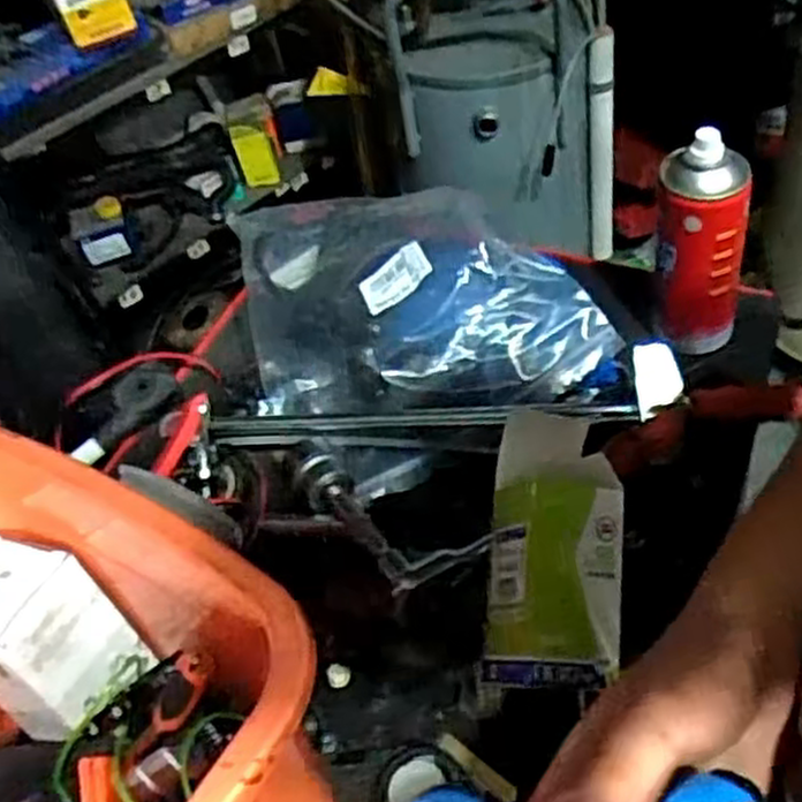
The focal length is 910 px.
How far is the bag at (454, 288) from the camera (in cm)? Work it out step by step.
Endpoints: (255, 360), (627, 345)
True size ≈ 29.2 cm
Size in pixels = √((627 - 255)² + (360 - 345)²) = 372 px
Depth = focal length · true size / size in pixels = 910 · 29.2 / 372 = 71.4 cm
